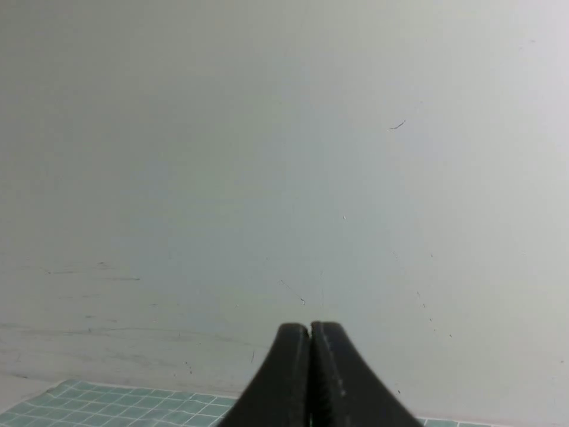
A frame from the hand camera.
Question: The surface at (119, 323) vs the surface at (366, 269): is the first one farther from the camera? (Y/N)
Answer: Y

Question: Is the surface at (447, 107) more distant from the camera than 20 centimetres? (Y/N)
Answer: Y

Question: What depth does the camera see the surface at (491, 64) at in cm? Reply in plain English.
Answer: The camera is 45.2 centimetres from the surface at (491, 64).

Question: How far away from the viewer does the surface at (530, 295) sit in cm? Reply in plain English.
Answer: That's 47.3 centimetres.

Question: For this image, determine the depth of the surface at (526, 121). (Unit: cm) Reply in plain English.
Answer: The depth is 45.2 centimetres.

